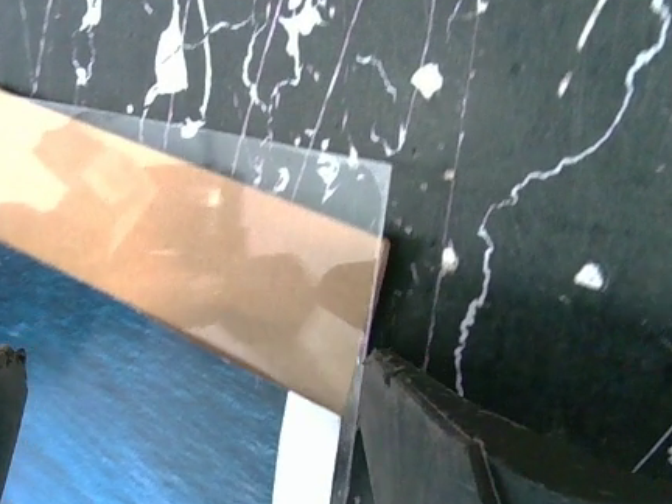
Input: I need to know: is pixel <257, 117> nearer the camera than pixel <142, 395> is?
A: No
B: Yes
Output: B: Yes
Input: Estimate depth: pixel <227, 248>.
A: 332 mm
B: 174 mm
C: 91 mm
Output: B: 174 mm
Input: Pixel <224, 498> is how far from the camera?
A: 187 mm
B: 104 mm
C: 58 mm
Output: A: 187 mm
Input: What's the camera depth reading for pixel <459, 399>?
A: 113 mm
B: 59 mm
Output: A: 113 mm
